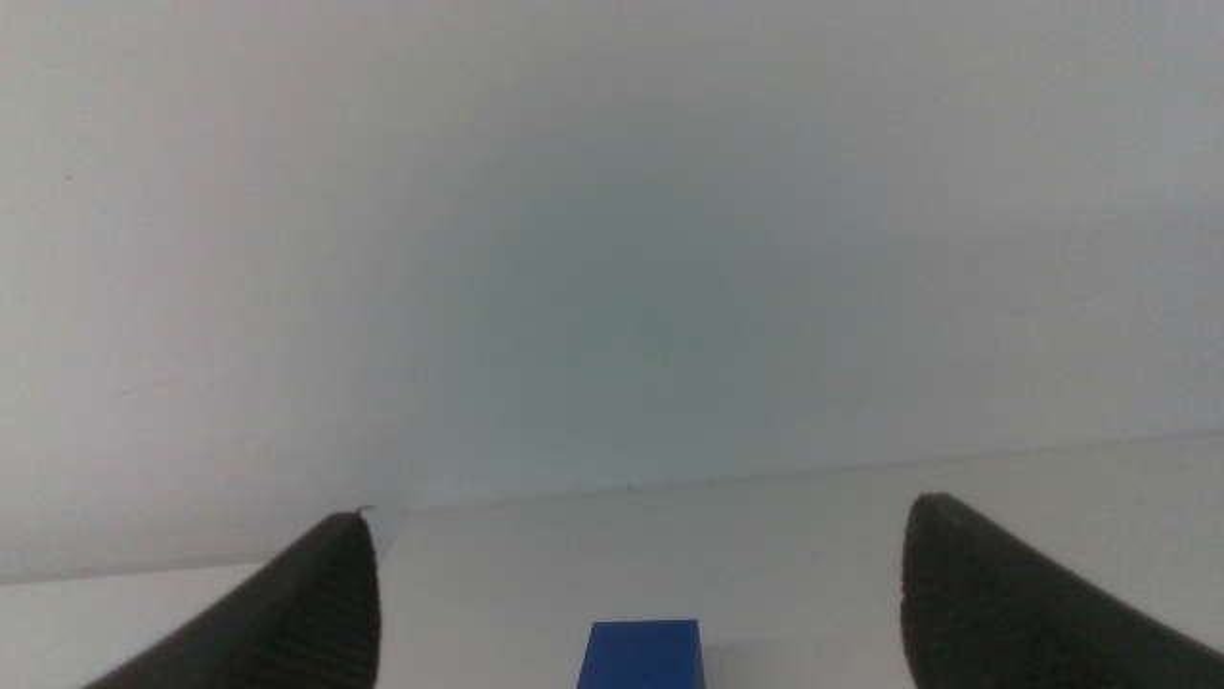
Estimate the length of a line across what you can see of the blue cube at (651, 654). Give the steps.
Physical size: about 5.2 cm
Edge pixels: (584, 654), (700, 654)
Apparent size = 700 - 584 = 116 px
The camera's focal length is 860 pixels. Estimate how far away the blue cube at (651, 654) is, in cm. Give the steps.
Depth = focal length * physical size / apparent size = 860 * 5.2 / 116 = 38.6 cm
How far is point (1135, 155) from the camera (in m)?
0.575
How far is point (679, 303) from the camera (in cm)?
61.3
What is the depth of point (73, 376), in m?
0.643
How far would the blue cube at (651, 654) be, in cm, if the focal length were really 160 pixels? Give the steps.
Depth = focal length * physical size / apparent size = 160 * 5.2 / 116 = 7.2 cm
